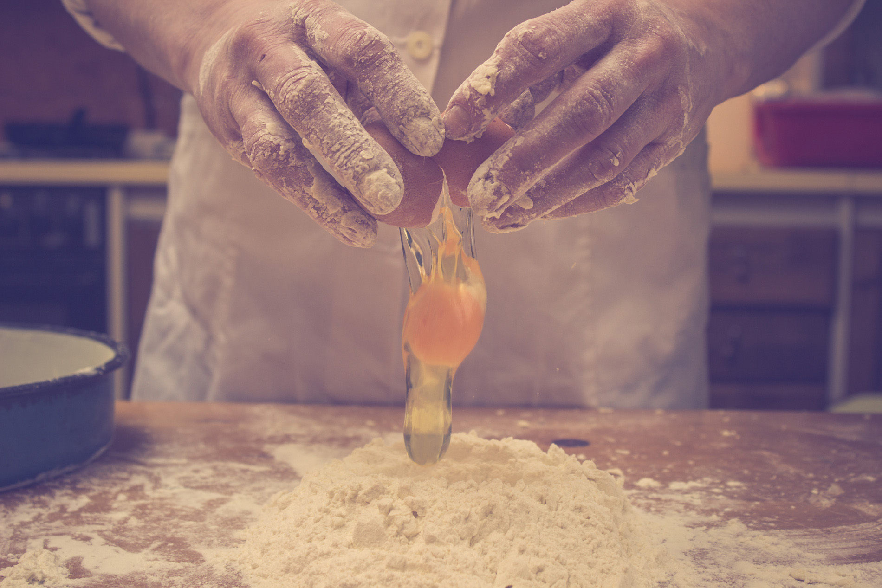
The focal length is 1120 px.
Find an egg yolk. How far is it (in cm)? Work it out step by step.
Location: (445, 318)
Endpoints: (424, 362), (473, 260)
Size in the image = √((473 - 424)² + (362 - 260)²) = 113 px
Actual size ≈ 4.7 cm
Distance = focal length · actual size / size in the image = 1120 · 4.7 / 113 = 46.6 cm
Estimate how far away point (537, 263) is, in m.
0.634
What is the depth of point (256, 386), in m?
0.650
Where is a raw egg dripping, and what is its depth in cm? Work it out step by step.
Location: (438, 324)
Endpoints: (423, 465), (444, 184)
Size in the image = √((444 - 423)² + (465 - 184)²) = 282 px
Actual size ≈ 11.7 cm
Distance = focal length · actual size / size in the image = 1120 · 11.7 / 282 = 46.5 cm
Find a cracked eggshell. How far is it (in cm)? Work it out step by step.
Location: (414, 181)
Endpoints: (381, 121), (426, 225)
Size in the image = √((426 - 381)² + (225 - 121)²) = 113 px
Actual size ≈ 4.3 cm
Distance = focal length · actual size / size in the image = 1120 · 4.3 / 113 = 42.6 cm
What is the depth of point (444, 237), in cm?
46.2
